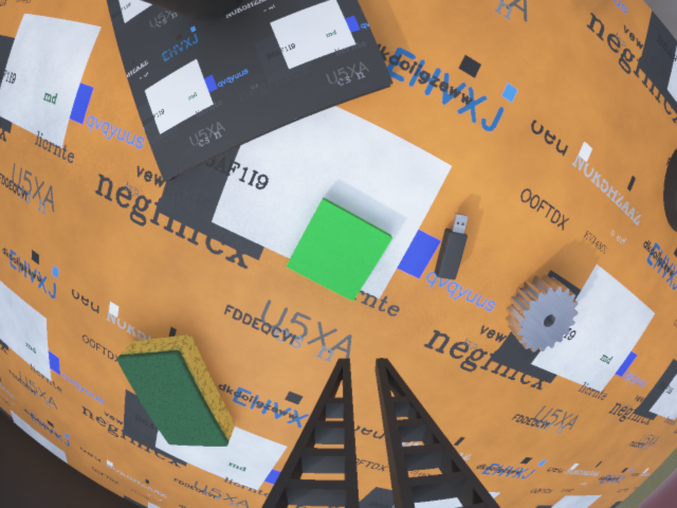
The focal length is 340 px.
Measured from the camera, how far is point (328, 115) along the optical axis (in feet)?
0.652

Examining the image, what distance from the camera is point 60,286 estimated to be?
0.244 meters

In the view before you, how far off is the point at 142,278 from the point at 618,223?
39.4cm

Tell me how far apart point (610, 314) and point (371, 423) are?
24.7 centimetres

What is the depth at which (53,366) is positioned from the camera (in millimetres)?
278

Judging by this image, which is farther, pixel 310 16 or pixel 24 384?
pixel 24 384

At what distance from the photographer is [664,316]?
0.240m

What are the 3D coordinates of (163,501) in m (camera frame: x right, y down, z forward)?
(-0.256, 0.361, 0.351)

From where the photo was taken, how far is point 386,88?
0.192 meters

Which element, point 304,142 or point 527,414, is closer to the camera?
point 304,142

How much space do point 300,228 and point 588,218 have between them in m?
0.222

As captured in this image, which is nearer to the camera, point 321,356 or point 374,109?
point 374,109

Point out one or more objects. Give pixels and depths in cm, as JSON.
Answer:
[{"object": "tile", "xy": [339, 250], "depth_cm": 21.7}, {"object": "plug", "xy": [452, 249], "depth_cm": 21.1}, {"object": "gear", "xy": [536, 308], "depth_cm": 21.1}, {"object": "sponge", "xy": [177, 391], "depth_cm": 23.5}]

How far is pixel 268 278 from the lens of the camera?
0.234 m

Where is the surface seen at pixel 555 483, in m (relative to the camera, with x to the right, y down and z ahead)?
(0.304, 0.320, 0.324)

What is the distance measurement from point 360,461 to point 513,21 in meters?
0.402

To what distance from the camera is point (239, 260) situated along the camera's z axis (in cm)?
23.0

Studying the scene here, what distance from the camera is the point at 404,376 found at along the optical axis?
258 millimetres
